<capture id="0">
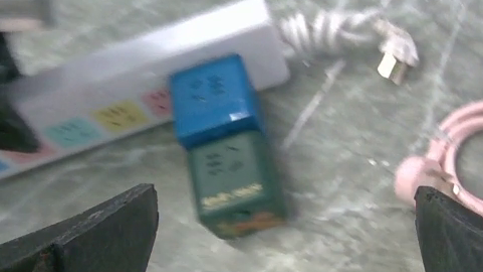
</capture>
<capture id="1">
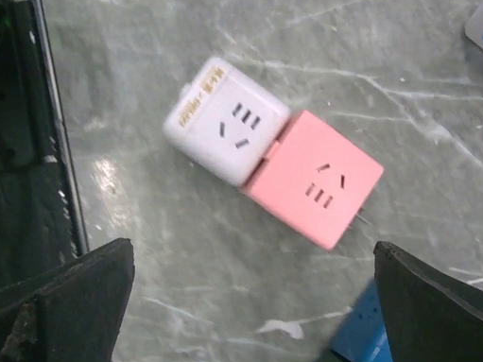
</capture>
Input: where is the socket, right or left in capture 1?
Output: right
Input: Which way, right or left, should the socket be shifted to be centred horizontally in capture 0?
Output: right
